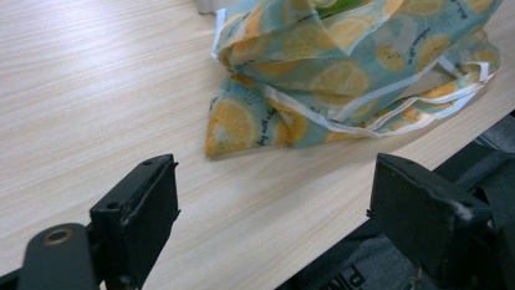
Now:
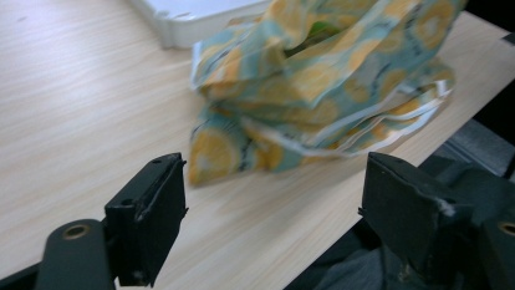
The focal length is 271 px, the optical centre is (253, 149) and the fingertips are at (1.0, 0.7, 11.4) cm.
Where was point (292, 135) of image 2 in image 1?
[318, 109]
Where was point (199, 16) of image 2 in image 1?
out of view
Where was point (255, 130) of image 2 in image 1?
[278, 100]
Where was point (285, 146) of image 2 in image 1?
[311, 118]
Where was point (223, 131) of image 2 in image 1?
[243, 102]
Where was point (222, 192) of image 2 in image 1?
[240, 167]
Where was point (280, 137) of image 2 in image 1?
[305, 110]
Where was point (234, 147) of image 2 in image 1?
[254, 119]
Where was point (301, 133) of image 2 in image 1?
[327, 108]
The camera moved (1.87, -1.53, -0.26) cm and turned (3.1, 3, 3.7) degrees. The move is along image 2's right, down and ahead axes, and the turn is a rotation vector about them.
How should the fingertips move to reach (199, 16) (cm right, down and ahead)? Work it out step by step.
Match in image 1: out of view, so can't triangulate
Estimated depth: about 28.0 cm
Right of the camera = (x - centre x) * depth / focal length = (199 - 253) * 28.0 / 271 = -5.6 cm
Down from the camera = (y - centre y) * depth / focal length = (16 - 149) * 28.0 / 271 = -13.7 cm
From the fingertips = (right, down, depth) - fingertips = (-5.6, -13.7, 28.0) - (1.0, 0.7, 11.4) = (-6.6, -14.4, 16.6) cm
Would the fingertips close on that exact spot? no
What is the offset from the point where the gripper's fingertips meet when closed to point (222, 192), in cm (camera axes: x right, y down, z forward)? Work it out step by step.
Match in image 1: (240, 167)
Lens distortion: small
Without the rotation = (240, 167) rotated by (-3.1, -3, -3.7) degrees = (227, 183)
Parallax in y = 183 - 192 = -9 px, too small to triangulate
Estimated depth: about 20.8 cm
Right of the camera = (x - centre x) * depth / focal length = (222 - 253) * 20.8 / 271 = -2.4 cm
Down from the camera = (y - centre y) * depth / focal length = (192 - 149) * 20.8 / 271 = 3.3 cm
From the fingertips = (right, down, depth) - fingertips = (-2.4, 3.3, 20.8) - (1.0, 0.7, 11.4) = (-3.4, 2.6, 9.4) cm
Would the fingertips close on that exact spot? no
